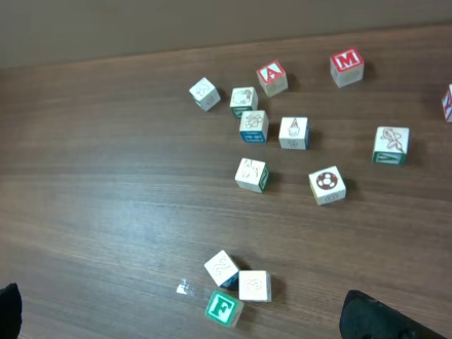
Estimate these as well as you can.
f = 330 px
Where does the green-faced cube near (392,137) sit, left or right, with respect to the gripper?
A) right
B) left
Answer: A
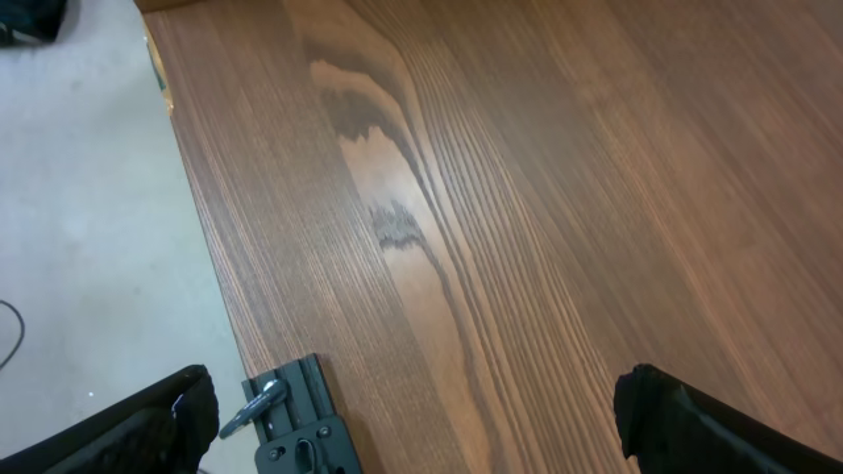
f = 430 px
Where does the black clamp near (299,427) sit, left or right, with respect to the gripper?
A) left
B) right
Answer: A
